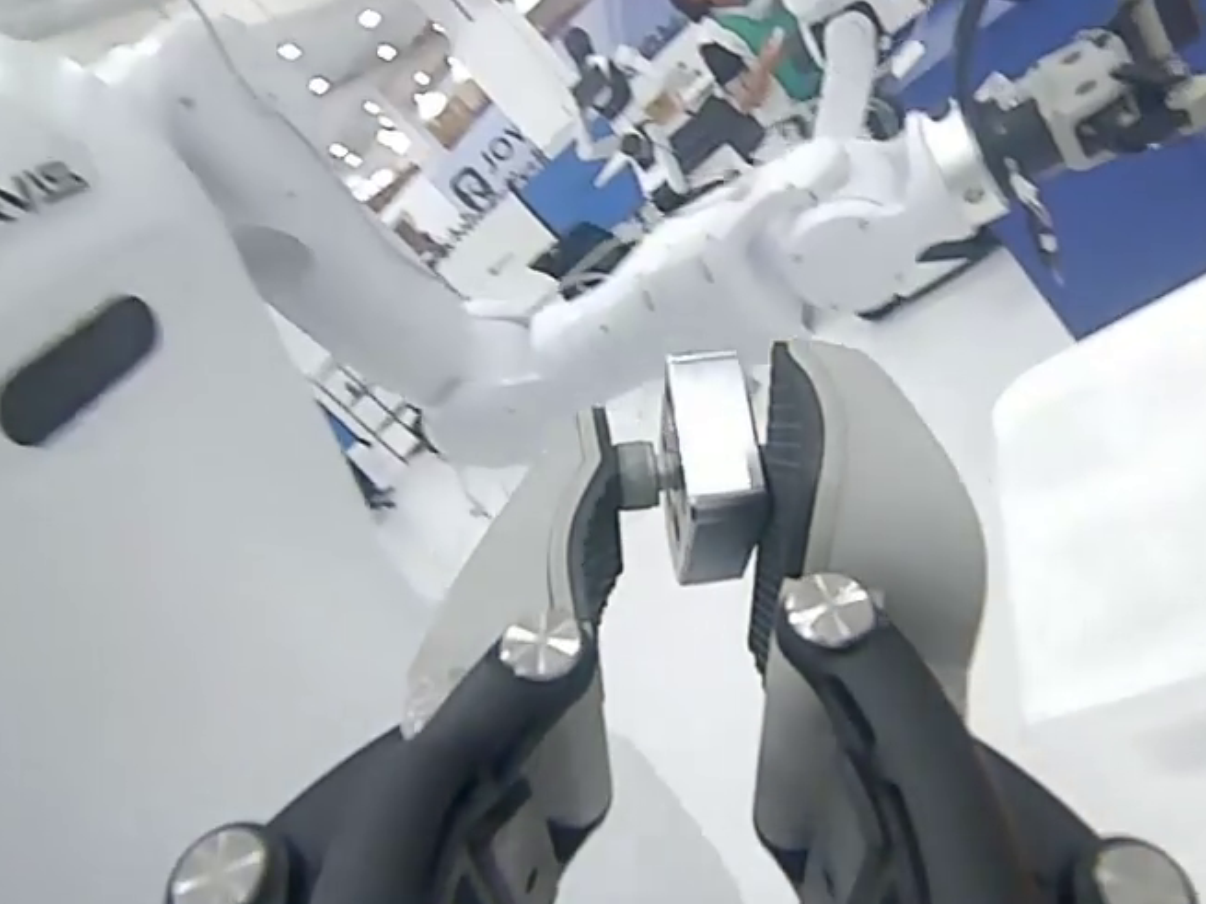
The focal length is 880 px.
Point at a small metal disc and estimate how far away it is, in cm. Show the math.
Pixel: (711, 474)
Edges: (695, 356), (727, 579)
Size in pixels = sqrt((727 - 695)**2 + (579 - 356)**2) = 225 px
Physical size ~ 3.3 cm
Distance from the camera = focal length * physical size / size in pixels = 880 * 3.3 / 225 = 12.9 cm
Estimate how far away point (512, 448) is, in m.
0.659
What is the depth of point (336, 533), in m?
0.378
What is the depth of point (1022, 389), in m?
0.716
